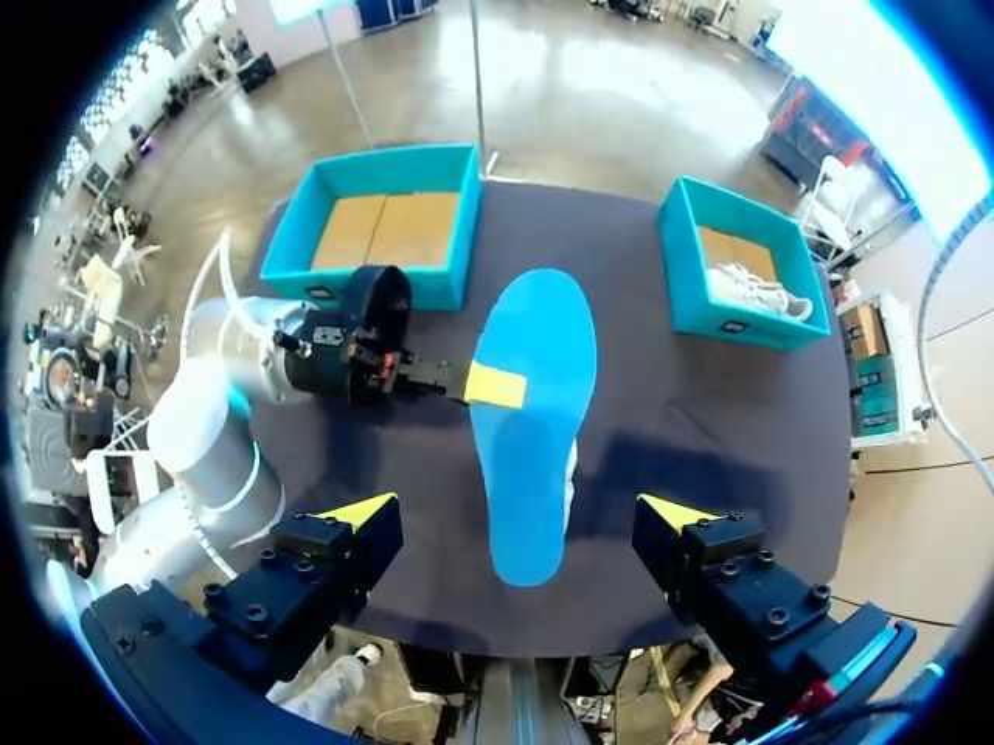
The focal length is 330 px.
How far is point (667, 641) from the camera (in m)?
0.46
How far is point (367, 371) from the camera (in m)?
0.20
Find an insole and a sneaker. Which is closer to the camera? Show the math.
Insole: at (539, 337), depth ≈ 23.4 cm
Sneaker: at (733, 283), depth ≈ 52.9 cm
Compare the depths: 23.4 < 52.9
Answer: insole
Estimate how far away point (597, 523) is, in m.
0.51
